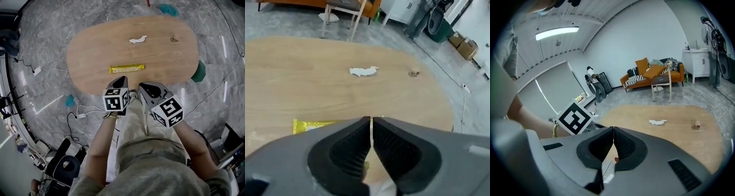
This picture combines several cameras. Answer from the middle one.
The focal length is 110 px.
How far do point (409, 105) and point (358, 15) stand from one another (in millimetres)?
903

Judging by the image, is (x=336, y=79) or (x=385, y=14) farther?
(x=385, y=14)

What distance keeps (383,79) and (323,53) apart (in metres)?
0.249

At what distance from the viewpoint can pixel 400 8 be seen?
4.670 ft

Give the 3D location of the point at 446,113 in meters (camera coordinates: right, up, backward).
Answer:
(0.360, -0.095, -0.444)

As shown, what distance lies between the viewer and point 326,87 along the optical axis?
0.309 meters

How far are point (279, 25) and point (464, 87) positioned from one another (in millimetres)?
3101

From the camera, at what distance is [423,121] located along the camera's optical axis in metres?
0.381

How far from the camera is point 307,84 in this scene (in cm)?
28.9

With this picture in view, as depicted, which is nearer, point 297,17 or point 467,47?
point 297,17

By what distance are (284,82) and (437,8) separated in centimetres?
223.4

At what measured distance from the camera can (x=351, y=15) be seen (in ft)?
4.665

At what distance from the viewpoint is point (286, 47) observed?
0.996 feet

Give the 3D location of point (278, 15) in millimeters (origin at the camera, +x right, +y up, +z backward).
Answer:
(-1177, 944, -866)

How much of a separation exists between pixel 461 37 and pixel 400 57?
15.052ft

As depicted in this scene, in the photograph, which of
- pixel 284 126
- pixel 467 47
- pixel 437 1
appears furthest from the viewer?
pixel 467 47

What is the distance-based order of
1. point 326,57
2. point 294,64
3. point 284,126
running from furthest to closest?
point 326,57
point 294,64
point 284,126

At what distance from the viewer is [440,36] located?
2194 mm

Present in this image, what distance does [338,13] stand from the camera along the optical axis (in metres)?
1.328

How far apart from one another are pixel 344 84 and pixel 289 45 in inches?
9.95

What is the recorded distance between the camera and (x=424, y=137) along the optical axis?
0.072 metres

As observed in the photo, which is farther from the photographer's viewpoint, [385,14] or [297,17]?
[385,14]

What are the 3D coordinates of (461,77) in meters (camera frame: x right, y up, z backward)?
(2.099, 0.319, -1.904)
